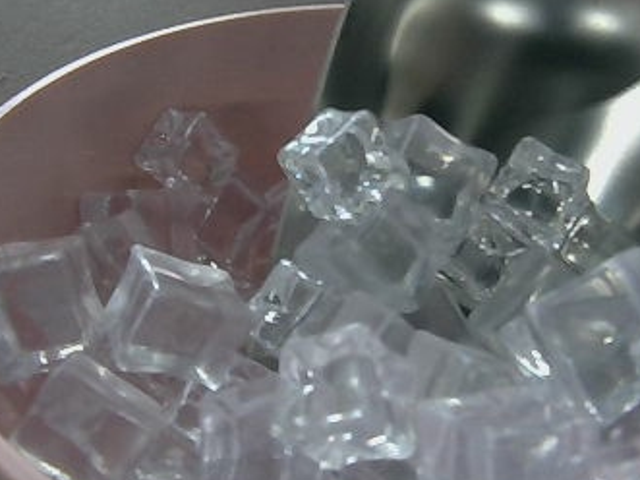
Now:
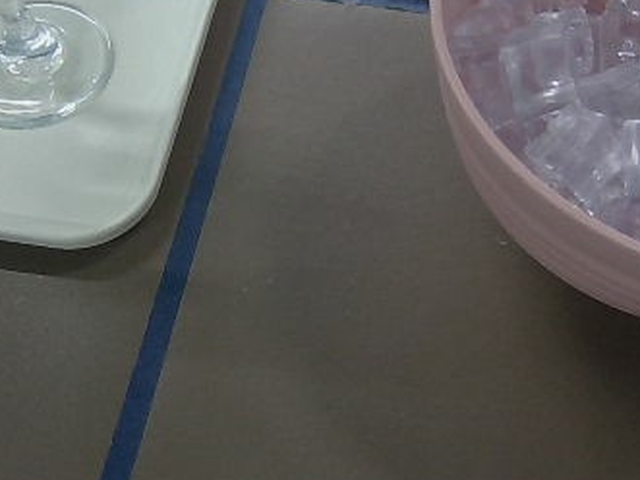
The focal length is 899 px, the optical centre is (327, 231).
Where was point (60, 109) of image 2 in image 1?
out of view
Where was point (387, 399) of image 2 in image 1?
out of view
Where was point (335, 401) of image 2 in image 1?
out of view
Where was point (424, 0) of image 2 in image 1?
hidden
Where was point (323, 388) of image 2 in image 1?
out of view
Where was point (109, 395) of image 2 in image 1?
out of view
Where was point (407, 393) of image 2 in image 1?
out of view
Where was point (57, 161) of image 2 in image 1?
out of view
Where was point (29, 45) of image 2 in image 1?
out of view
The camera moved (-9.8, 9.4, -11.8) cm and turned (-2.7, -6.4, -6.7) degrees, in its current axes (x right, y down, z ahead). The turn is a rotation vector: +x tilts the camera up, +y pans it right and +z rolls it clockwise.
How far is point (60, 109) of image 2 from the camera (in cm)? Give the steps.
Match in image 1: out of view, so can't triangulate
Depth ~ 38.4 cm
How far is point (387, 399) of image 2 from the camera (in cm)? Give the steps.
Match in image 1: out of view, so can't triangulate
Depth ~ 32.1 cm
